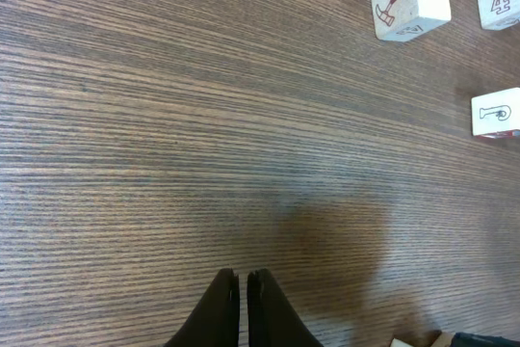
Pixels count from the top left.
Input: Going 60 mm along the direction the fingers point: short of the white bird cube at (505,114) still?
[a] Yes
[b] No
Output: [a]
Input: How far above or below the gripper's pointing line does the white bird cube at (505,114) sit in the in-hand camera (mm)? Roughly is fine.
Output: up: 13 mm
